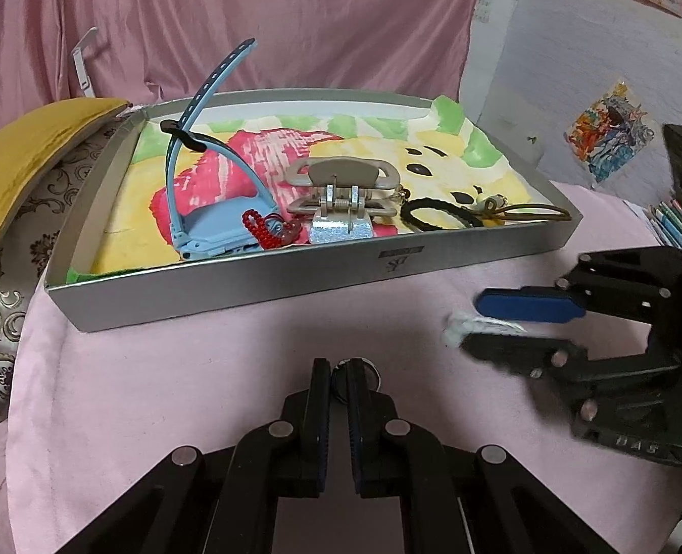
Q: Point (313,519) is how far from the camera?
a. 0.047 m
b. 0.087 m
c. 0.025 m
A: b. 0.087 m
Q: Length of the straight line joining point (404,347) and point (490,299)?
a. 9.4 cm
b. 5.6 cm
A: b. 5.6 cm
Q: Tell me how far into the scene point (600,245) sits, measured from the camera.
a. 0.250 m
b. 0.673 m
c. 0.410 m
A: a. 0.250 m
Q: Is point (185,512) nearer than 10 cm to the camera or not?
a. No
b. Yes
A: b. Yes
